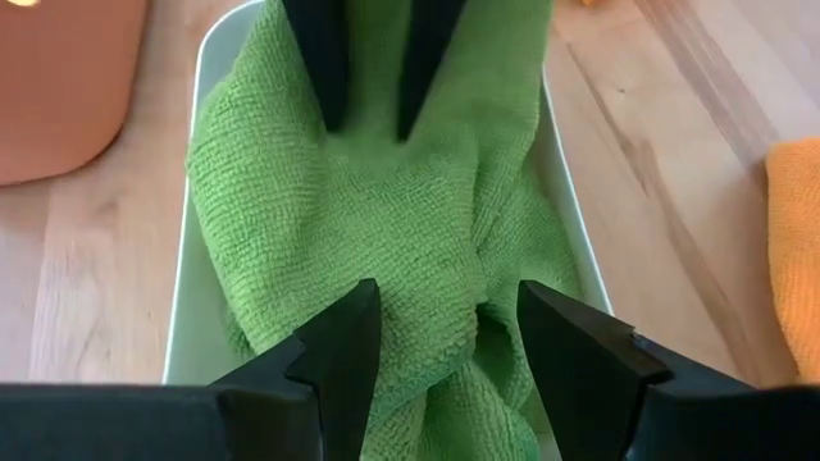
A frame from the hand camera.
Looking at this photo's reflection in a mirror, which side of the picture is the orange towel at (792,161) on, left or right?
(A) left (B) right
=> A
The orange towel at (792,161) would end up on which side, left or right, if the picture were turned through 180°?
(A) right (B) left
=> B
